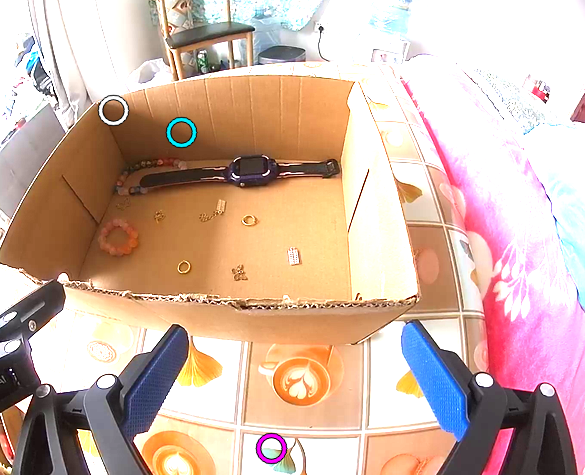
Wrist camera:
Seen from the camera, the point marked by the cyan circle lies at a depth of 28 cm.
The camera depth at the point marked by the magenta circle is 16 cm.
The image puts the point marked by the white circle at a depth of 24 cm.
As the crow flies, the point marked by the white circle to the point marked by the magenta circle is 39 cm.
